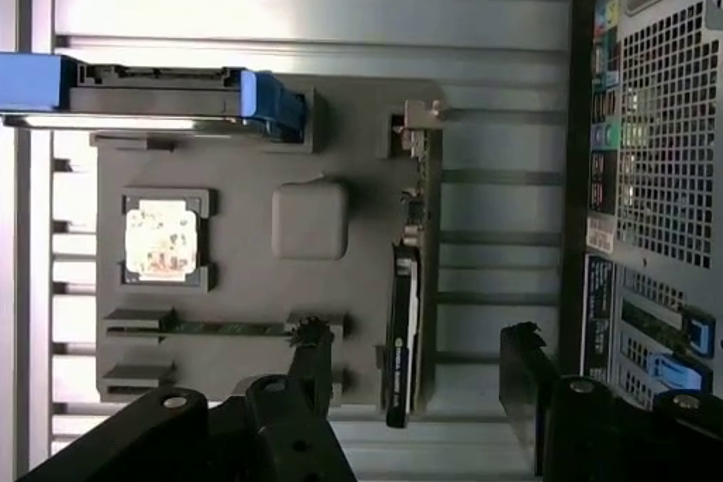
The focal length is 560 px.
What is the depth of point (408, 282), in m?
0.281
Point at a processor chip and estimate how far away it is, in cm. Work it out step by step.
Position in the image: (162, 227)
Edges: (160, 280), (163, 200)
Apparent size = sqrt((163 - 160)**2 + (280 - 200)**2) = 80 px
Real size ~ 5.0 cm
Depth = focal length * real size / apparent size = 560 * 5.0 / 80 = 35.0 cm
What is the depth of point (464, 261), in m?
0.364
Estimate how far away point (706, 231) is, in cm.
22.4
